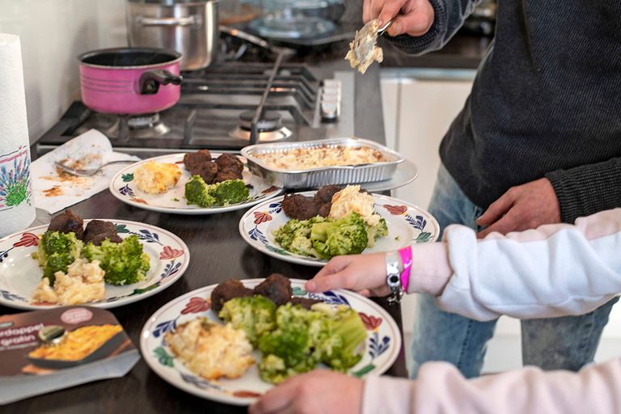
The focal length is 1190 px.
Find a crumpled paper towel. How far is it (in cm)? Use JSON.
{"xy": [76, 157], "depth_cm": 180.1}
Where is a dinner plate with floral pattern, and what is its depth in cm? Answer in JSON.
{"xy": [251, 381], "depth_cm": 126.1}
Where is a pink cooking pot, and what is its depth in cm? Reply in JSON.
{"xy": [130, 80], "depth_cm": 192.9}
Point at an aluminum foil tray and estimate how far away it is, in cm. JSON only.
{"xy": [324, 171], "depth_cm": 168.8}
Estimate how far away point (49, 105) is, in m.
2.057
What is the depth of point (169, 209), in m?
1.616
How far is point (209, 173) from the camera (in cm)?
171.3
